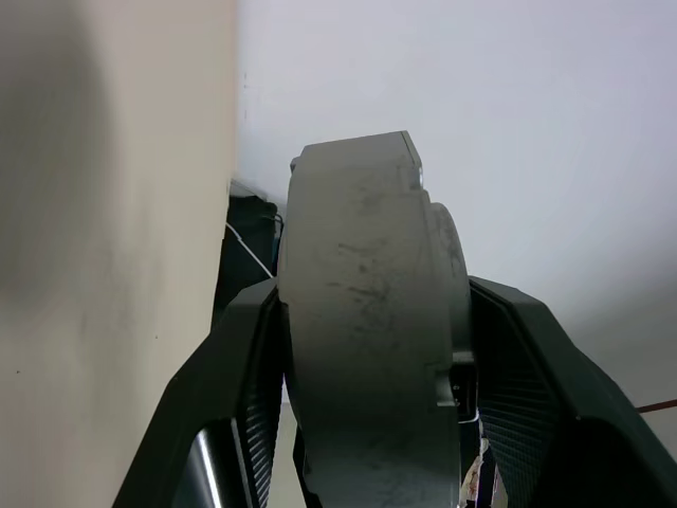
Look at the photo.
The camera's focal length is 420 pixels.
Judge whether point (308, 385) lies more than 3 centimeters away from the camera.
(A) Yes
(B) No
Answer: (A) Yes
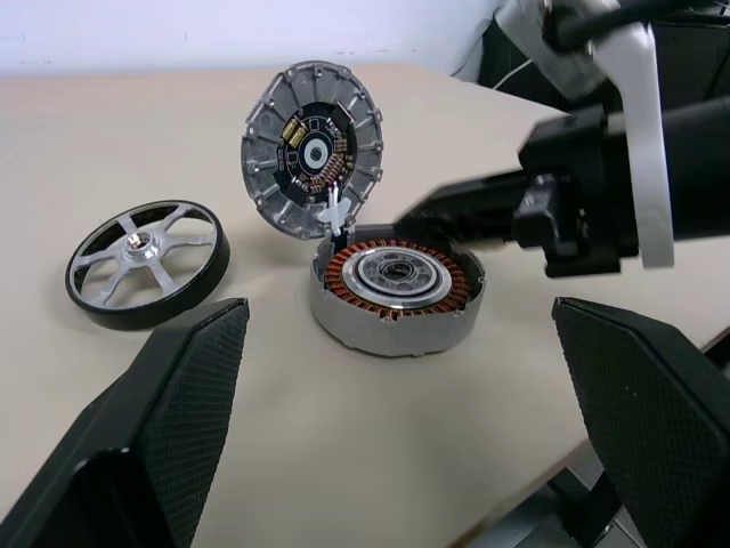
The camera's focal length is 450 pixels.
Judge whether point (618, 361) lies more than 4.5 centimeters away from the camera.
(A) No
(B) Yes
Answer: (B) Yes
